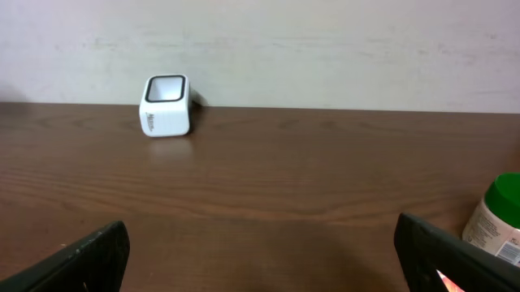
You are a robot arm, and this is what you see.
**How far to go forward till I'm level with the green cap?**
13.1 centimetres

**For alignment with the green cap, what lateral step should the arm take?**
right by 22.6 centimetres

